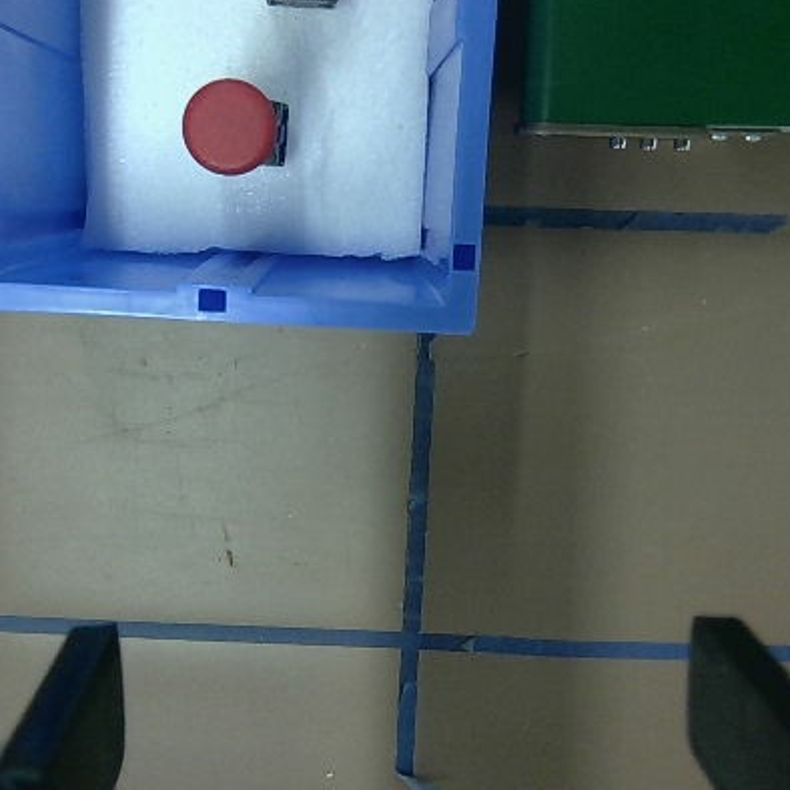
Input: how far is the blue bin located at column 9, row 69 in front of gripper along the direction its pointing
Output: 22.5 centimeters
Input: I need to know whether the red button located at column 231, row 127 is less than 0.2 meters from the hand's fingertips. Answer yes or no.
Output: no
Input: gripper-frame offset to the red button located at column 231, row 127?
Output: left 5.2 centimeters, up 10.7 centimeters, forward 22.5 centimeters
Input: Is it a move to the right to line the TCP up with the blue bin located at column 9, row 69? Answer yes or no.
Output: no
